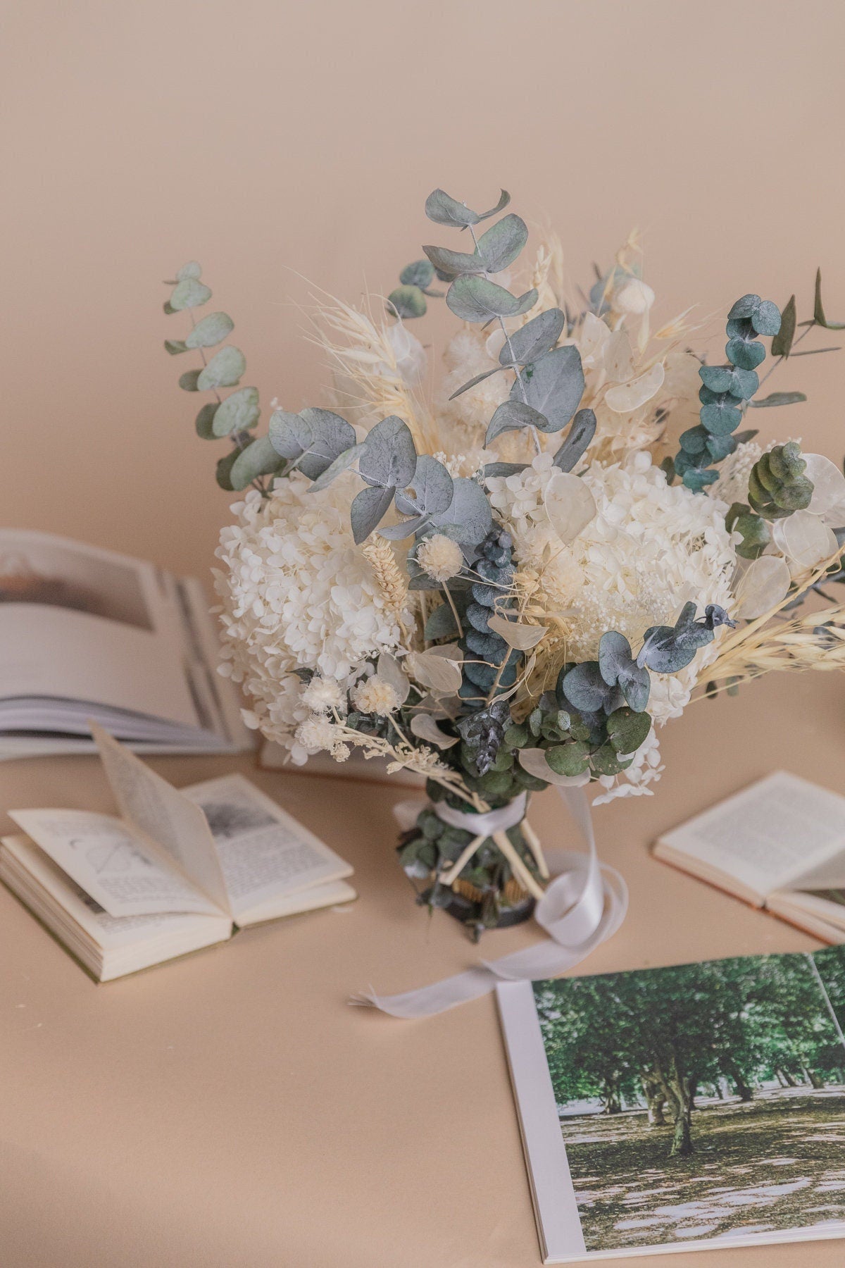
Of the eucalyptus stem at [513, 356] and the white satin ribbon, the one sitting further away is the white satin ribbon.
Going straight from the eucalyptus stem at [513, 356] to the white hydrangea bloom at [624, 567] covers 0.13 m.
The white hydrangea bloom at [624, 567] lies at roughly 0.91 m from the camera.
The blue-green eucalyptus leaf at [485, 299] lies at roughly 0.90 m from the camera.
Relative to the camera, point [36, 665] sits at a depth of 1.33 m.
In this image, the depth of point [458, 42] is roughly 1.51 m.
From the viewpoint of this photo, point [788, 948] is 1.12 m away.
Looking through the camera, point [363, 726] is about 0.99 m away.
